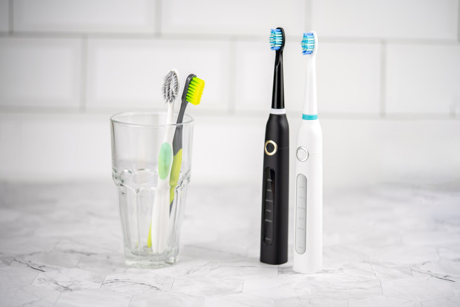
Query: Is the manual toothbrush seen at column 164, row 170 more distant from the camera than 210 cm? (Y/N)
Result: N
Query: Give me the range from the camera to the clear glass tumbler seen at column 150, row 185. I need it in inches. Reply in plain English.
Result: The clear glass tumbler seen at column 150, row 185 sits 35 in from the camera.
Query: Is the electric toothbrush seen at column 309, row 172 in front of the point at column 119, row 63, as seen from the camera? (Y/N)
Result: Y
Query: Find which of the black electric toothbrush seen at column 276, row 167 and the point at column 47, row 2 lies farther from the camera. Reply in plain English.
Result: Ranking the black electric toothbrush seen at column 276, row 167 and the point at column 47, row 2 by depth, the farther comes out as the point at column 47, row 2.
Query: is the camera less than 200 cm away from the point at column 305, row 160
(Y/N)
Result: Y
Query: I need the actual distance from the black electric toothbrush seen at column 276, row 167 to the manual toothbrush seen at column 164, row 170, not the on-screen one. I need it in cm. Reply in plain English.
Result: The Euclidean distance from the black electric toothbrush seen at column 276, row 167 to the manual toothbrush seen at column 164, row 170 measures 11 cm.
